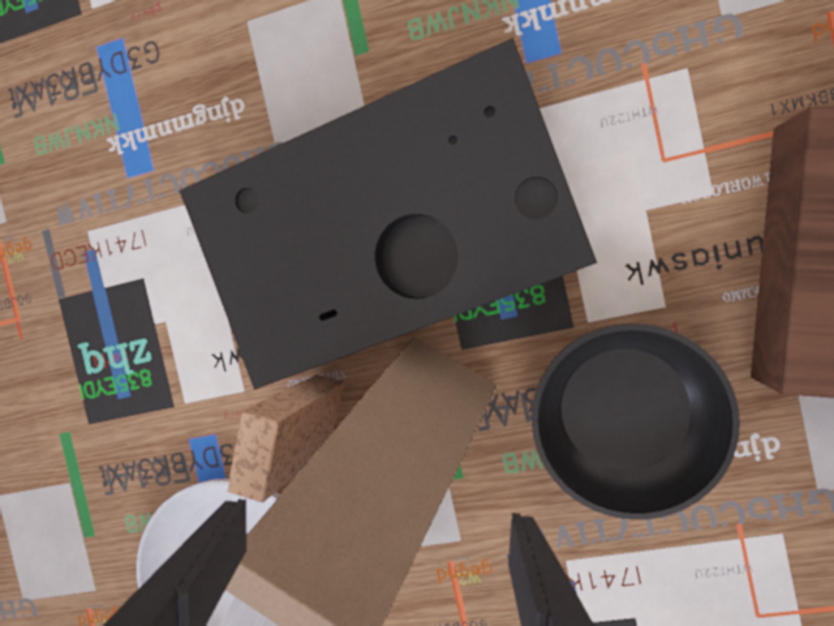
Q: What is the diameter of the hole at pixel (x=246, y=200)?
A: 0.6 in
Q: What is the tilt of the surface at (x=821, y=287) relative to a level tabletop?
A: 0 degrees
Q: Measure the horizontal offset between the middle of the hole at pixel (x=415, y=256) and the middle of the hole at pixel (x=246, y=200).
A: 4.2 in
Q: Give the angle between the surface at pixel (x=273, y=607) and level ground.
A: 20 degrees
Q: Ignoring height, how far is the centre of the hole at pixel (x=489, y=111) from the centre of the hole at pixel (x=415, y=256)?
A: 3.5 in
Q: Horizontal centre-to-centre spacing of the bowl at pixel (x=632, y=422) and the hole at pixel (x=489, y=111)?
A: 7.4 in
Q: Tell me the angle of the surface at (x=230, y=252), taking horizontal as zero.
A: 0 degrees
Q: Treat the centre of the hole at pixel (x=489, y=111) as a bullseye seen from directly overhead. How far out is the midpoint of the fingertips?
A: 6.0 in
